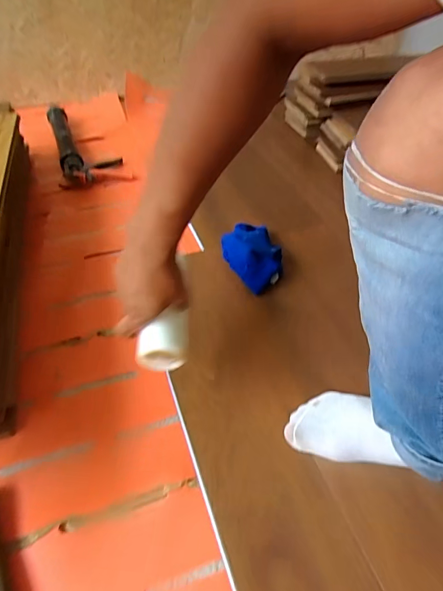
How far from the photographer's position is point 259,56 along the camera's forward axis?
0.31 meters

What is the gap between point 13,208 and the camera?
3.390 feet

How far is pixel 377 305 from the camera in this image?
0.31 metres

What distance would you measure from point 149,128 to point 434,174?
1.33 meters

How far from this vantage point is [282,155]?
1084mm

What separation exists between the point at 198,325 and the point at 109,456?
0.837 ft

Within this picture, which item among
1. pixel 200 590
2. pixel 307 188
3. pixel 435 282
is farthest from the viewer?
pixel 307 188

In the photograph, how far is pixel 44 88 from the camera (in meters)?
1.32

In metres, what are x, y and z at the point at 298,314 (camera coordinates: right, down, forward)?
(0.145, 0.036, 0.720)

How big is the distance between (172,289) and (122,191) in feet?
2.17

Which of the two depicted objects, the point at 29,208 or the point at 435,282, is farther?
the point at 29,208

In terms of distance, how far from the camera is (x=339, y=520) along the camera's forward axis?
1.539ft

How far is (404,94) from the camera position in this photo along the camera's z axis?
21.9 centimetres

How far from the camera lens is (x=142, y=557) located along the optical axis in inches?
17.43

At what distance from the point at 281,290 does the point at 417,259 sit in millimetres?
500

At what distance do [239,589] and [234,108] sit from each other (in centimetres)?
50.3

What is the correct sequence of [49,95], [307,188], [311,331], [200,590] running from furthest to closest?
1. [49,95]
2. [307,188]
3. [311,331]
4. [200,590]

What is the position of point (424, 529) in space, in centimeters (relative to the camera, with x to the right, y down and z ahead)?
(24.9, 28.7, 46.1)

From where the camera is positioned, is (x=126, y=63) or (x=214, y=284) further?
(x=126, y=63)

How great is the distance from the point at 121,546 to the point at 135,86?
1.40 meters

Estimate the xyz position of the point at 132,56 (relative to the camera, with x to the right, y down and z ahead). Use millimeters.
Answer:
(-317, -850, 1376)

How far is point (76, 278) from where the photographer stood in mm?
802

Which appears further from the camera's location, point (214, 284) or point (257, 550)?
point (214, 284)
